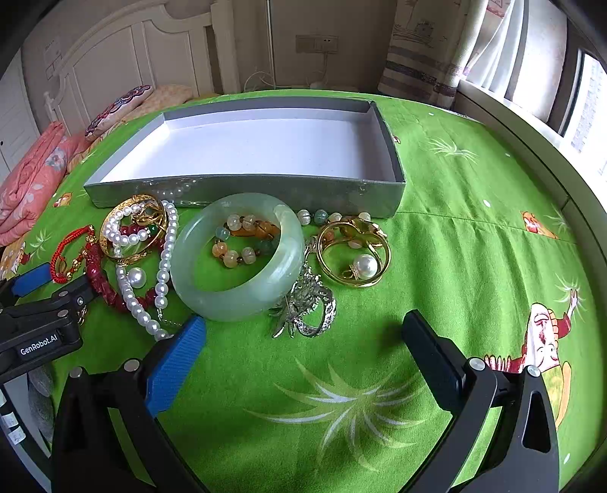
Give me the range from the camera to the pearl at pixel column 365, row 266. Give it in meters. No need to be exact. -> 0.13 meters
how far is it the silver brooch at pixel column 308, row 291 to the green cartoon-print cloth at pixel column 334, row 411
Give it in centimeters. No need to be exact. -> 6 centimeters
